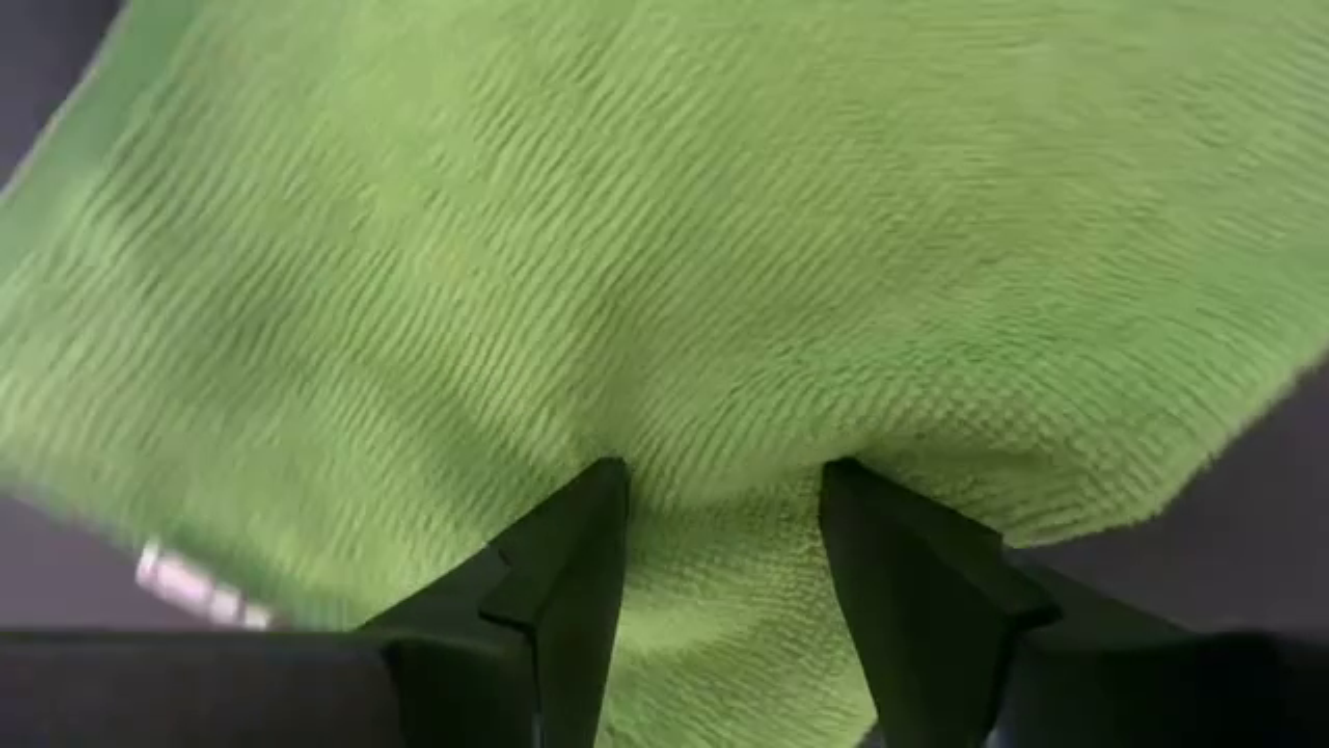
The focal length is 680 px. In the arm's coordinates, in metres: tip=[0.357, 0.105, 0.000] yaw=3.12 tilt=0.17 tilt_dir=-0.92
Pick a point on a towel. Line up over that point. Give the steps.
Towel: pixel (721, 491)
Spot straight below the gripper: (733, 483)
Offset right in the picture ≈ -0.002 m
Offset up in the picture ≈ -0.002 m
Picture right, in the arm's axes = (cos(yaw), sin(yaw)) = (cos(3.12), sin(3.12)) = (-1.000, 0.022)
Picture up, in the arm's axes = (-sin(yaw), cos(yaw)) = (-0.022, -1.000)
Move = offset right * picture right + offset up * picture up = -0.002 * (-1.000, 0.022) + (-0.002) * (-0.022, -1.000) = (0.002, 0.002) m
Goal = tip + move = (0.357, 0.105) + (0.002, 0.002) = (0.359, 0.107) m
Distance to move = sqrt(0.002^2 + 0.002^2) = 0.003 m
Lined up before the move (within 0.02 m)? 0.003 < 0.02, so yes
